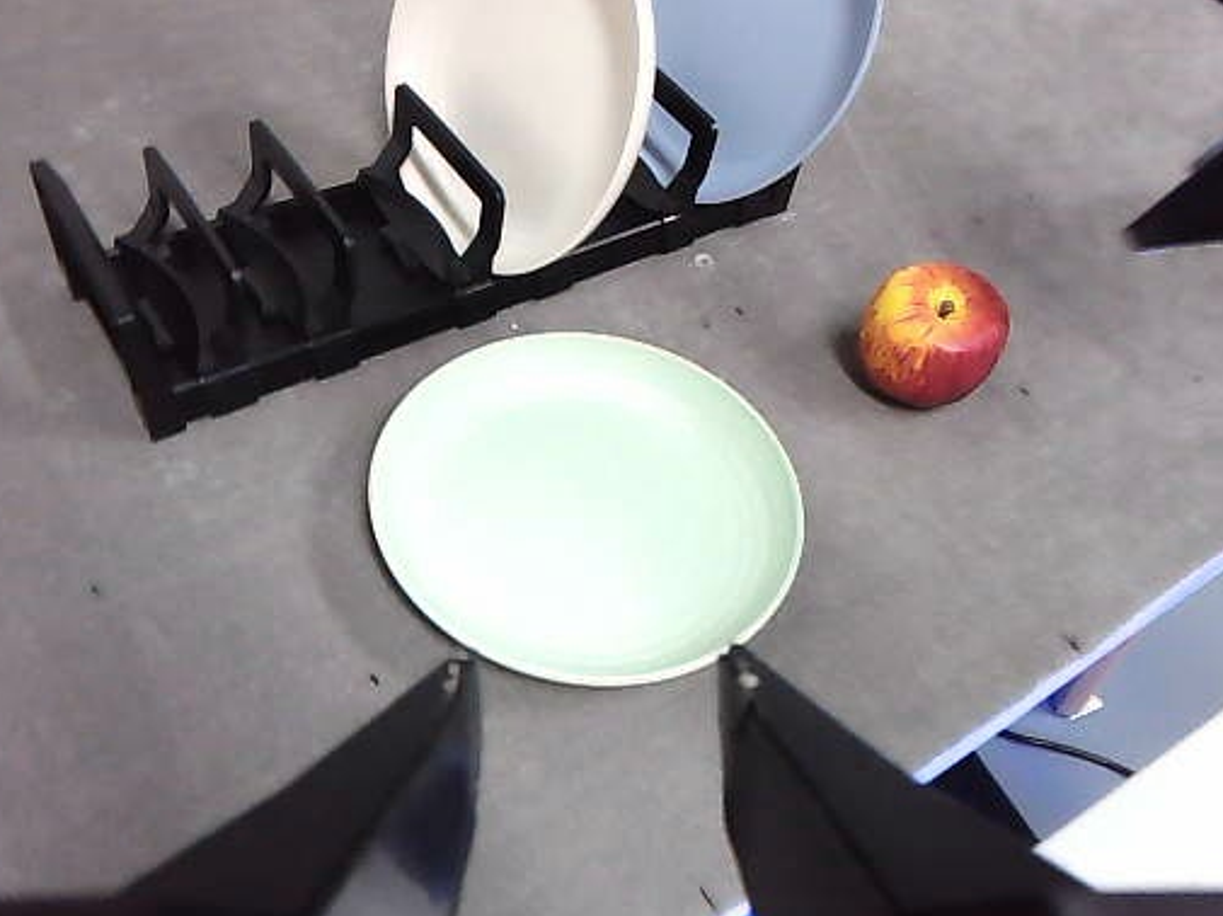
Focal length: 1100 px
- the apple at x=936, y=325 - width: 6.9cm.
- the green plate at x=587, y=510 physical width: 20.0cm.
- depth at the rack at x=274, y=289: 56.2cm.
